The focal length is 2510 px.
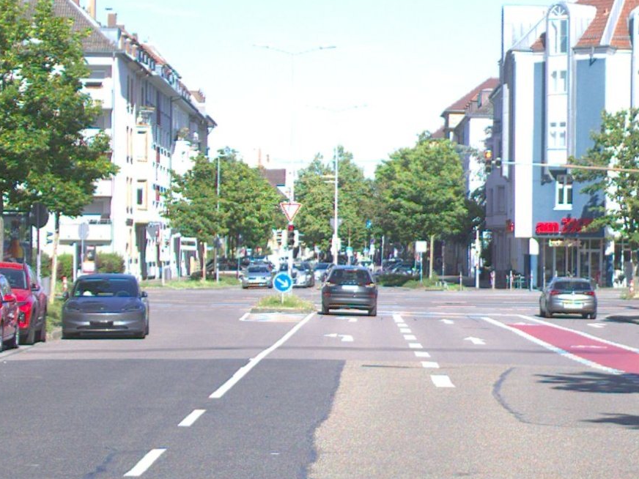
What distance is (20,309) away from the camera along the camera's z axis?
45.6 m

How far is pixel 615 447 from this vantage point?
21197 millimetres

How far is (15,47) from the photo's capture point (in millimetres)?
58141

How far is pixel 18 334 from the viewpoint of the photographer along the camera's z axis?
45.6m

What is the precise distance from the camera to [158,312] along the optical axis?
55.9 metres

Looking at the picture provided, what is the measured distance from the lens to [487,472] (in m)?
18.4
